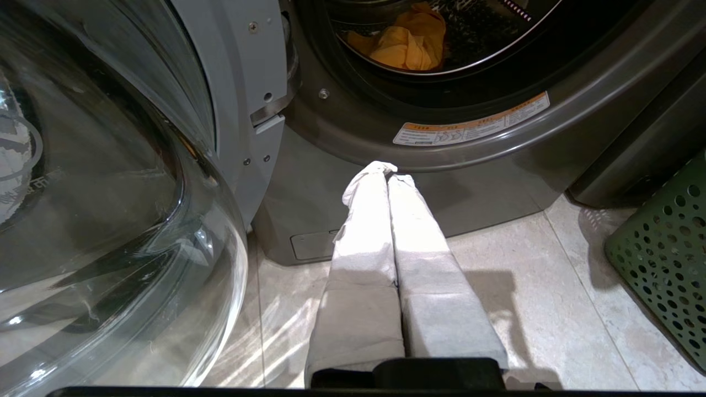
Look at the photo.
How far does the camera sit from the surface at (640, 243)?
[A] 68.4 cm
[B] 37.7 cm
A
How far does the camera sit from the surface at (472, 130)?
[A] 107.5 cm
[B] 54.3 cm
B
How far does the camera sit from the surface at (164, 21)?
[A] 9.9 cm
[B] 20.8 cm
B
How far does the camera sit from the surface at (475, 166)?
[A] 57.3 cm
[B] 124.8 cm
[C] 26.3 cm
A
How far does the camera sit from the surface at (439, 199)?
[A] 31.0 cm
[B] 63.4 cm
B
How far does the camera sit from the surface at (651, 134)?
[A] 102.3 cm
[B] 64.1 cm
B
